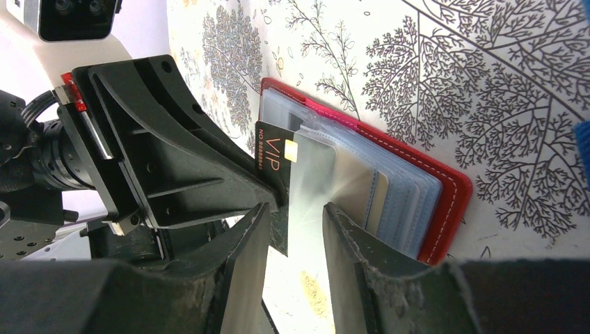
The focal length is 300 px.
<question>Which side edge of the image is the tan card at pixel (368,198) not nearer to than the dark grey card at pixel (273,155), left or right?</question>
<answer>left</answer>
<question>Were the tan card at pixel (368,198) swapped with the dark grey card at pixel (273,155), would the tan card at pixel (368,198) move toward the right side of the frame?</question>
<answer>no</answer>
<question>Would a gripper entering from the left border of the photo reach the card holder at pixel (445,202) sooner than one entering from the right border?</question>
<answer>no</answer>
